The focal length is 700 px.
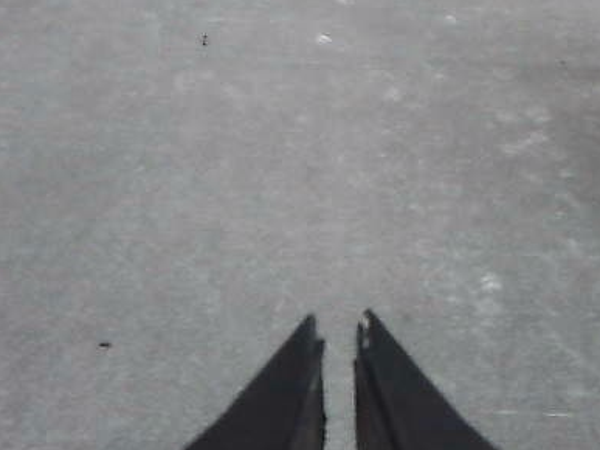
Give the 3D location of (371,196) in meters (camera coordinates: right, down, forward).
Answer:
(0.034, -0.014, 0.334)

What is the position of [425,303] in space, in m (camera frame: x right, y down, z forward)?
(0.050, 0.031, 0.282)

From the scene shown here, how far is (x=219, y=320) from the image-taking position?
27.1cm

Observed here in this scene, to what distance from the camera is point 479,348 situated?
0.265 meters

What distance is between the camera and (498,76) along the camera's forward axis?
43.5 centimetres

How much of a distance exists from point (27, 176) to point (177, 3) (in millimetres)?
216

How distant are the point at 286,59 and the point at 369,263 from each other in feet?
0.624

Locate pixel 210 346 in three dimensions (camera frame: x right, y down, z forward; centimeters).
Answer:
(-3.2, 4.4, 26.1)

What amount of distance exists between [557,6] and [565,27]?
3.9cm

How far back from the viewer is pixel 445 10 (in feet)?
1.694

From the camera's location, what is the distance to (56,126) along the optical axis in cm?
36.8

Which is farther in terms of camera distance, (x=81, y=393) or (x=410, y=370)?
(x=81, y=393)

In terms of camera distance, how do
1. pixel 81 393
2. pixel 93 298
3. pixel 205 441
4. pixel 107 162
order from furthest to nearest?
1. pixel 107 162
2. pixel 93 298
3. pixel 81 393
4. pixel 205 441

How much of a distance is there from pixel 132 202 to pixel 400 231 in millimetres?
122

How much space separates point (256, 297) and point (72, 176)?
0.117 meters

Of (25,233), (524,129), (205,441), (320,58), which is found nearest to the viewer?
(205,441)

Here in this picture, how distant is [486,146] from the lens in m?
0.372

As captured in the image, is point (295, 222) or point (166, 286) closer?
point (166, 286)

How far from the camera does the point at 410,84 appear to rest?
1.385 feet

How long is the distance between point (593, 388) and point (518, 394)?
0.093ft

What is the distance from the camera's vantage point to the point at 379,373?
0.341 ft

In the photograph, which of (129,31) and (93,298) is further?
(129,31)

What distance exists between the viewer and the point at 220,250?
0.988ft
